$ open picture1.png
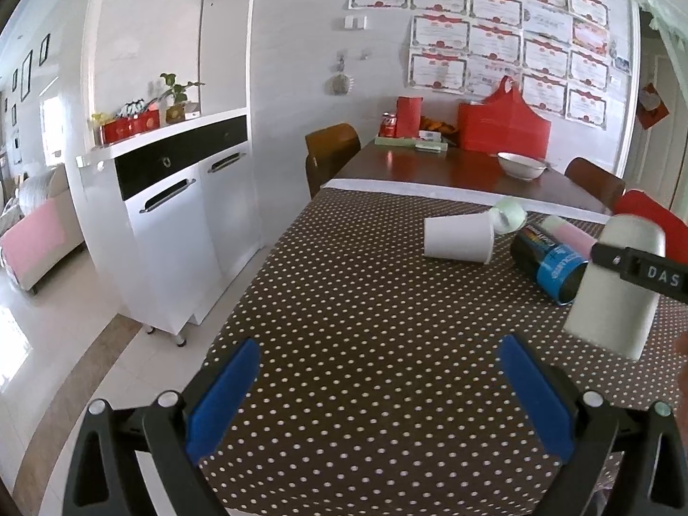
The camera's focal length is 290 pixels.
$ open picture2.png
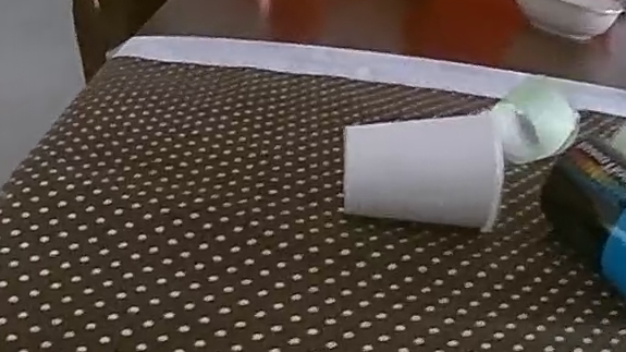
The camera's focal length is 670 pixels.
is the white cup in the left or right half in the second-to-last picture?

Right.

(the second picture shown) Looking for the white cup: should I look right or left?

Right.

